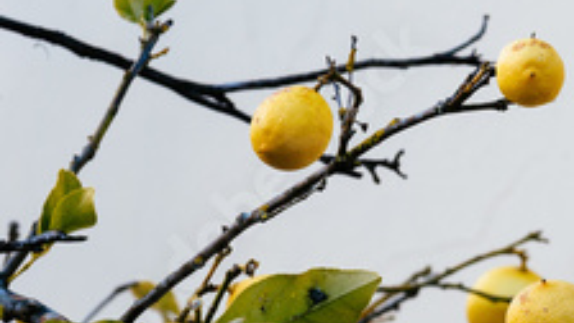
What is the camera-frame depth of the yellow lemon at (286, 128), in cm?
174.8
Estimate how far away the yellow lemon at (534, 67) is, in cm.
175.5
